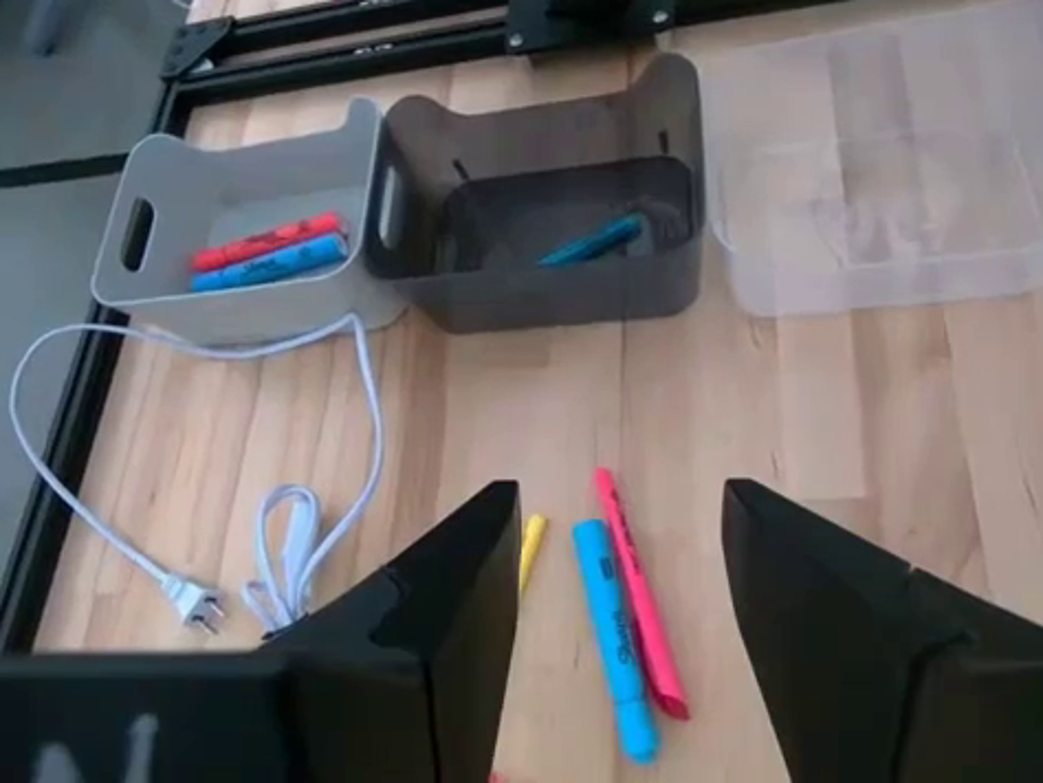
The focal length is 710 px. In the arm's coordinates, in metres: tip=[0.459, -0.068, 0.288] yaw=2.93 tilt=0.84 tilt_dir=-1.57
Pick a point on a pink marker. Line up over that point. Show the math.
Pink marker: at (667, 687)
Where the gripper would land: (713, 683)
Gap right in the picture ≈ -0.022 m
Gap up in the picture ≈ -0.002 m
Picture right, in the arm's axes = (cos(yaw), sin(yaw)) = (cos(2.93), sin(2.93)) = (-0.978, 0.210)
Picture up, in the arm's axes = (-sin(yaw), cos(yaw)) = (-0.210, -0.978)
Move = gap right × picture right + gap up × picture up = -0.022 × (-0.978, 0.210) + (-0.002) × (-0.210, -0.978) = (0.022, -0.003) m
Target = tip + move = (0.459, -0.068) + (0.022, -0.003) = (0.481, -0.071) m
Distance to move = √(0.022² + (-0.003)²) = 0.022 m
Lined up before moving (within 0.02 m)? 0.022 ≥ 0.02, so no
